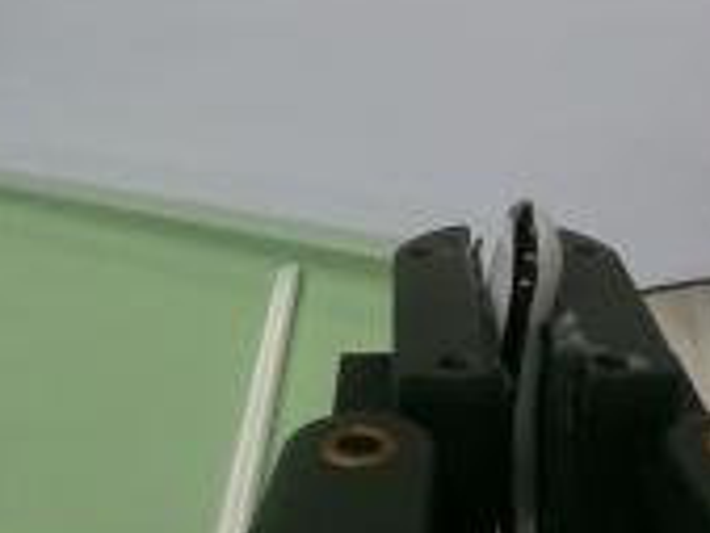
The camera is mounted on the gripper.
**Question:** The point at x=699, y=73 — depth? Tell me briefly.
**Answer:** In camera coordinates, the point at x=699, y=73 has a depth of 23.7cm.

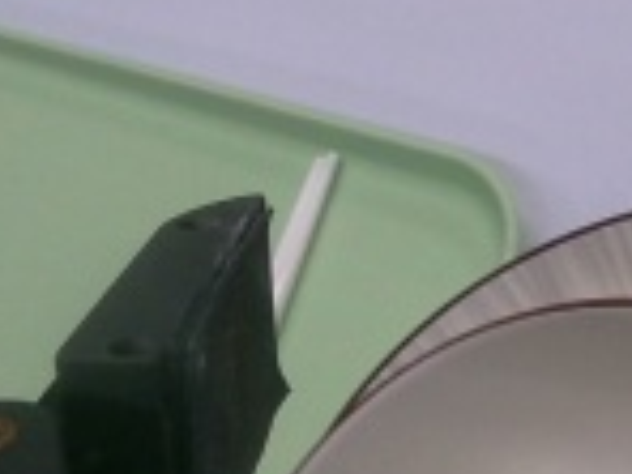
**Question:** The point at x=125, y=113 — depth? Tell me briefly.
**Answer:** In camera coordinates, the point at x=125, y=113 has a depth of 34.6cm.

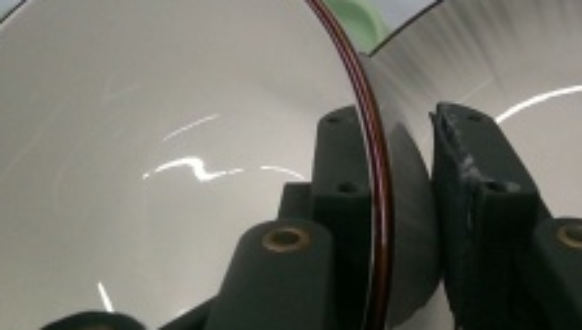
**Question:** The point at x=432, y=237 — depth? Tell me briefly.
**Answer:** In camera coordinates, the point at x=432, y=237 has a depth of 9.3cm.

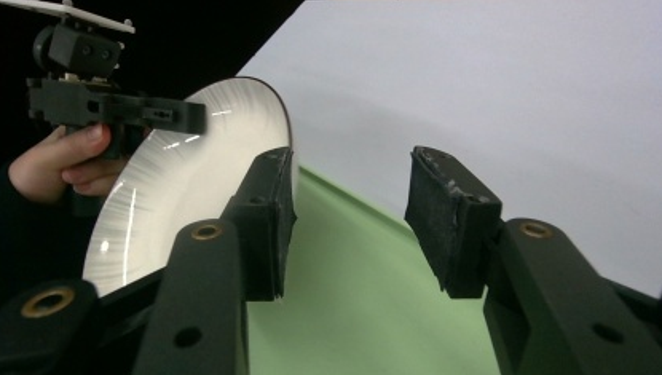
**Question:** The point at x=508, y=238 — depth? Tell me briefly.
**Answer:** In camera coordinates, the point at x=508, y=238 has a depth of 7.4cm.

